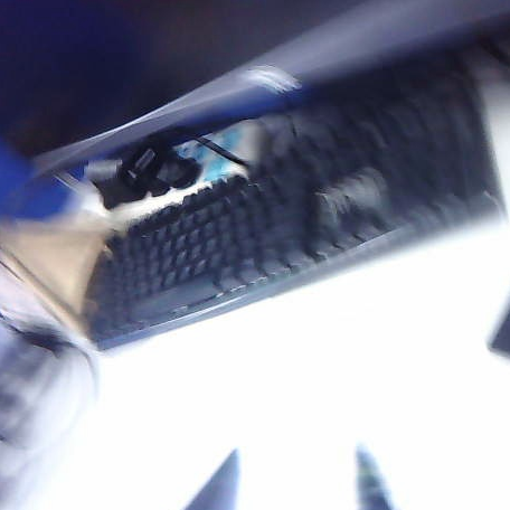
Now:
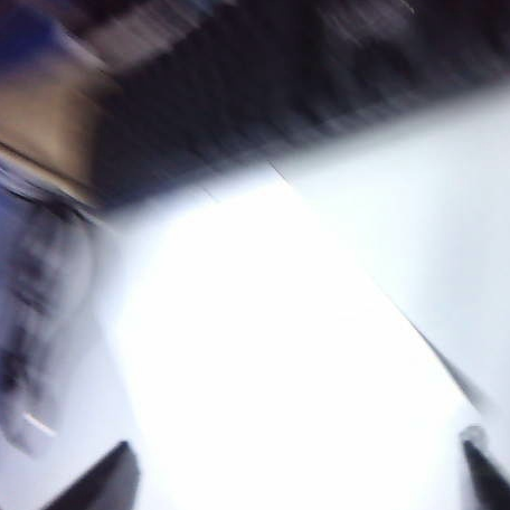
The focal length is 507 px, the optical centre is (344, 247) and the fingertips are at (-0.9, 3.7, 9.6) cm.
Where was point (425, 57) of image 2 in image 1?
[391, 217]
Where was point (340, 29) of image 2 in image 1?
[335, 202]
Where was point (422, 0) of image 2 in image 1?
[389, 186]
